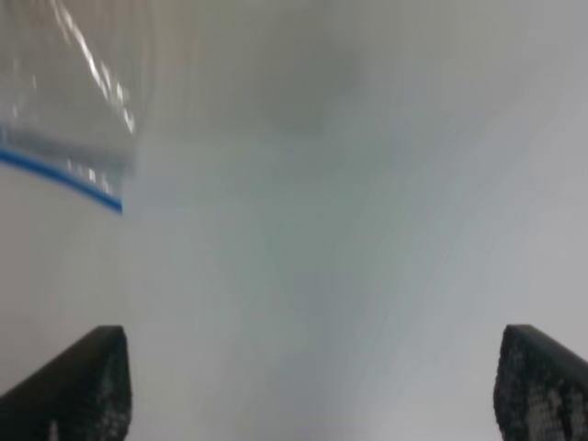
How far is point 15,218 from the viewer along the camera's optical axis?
13.14 inches

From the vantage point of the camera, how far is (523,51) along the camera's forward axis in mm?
280

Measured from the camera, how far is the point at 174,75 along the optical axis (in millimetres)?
302

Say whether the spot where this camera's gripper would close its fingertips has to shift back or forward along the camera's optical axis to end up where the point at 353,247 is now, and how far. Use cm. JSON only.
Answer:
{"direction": "forward", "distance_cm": 19.2}

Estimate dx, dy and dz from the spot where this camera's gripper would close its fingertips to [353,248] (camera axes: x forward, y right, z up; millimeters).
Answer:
(193, 30, 15)

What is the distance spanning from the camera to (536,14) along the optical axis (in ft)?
0.903

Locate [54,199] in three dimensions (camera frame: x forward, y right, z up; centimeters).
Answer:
(32.8, -14.0, 1.3)

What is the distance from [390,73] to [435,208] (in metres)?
0.075

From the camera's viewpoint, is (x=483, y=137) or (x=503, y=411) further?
(x=483, y=137)

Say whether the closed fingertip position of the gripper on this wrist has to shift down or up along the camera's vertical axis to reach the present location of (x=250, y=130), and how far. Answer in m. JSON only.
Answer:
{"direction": "up", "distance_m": 0.080}

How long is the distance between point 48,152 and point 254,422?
7.88 inches

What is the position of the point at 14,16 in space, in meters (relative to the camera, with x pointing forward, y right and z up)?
(0.306, -0.153, 0.111)

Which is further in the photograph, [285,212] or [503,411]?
[285,212]

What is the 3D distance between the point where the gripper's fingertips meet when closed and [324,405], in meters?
0.232

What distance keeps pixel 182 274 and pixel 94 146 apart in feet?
0.288

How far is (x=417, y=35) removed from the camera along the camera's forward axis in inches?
11.16

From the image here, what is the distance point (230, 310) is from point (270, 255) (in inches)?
1.66

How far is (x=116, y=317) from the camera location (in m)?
0.340

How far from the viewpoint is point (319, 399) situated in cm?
33.6

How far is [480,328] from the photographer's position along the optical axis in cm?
31.5

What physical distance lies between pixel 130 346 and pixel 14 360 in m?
0.079

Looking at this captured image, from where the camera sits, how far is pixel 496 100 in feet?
0.939

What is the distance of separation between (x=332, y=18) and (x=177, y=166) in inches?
4.51

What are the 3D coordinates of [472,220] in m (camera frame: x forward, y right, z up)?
(0.302, 0.095, 0.000)
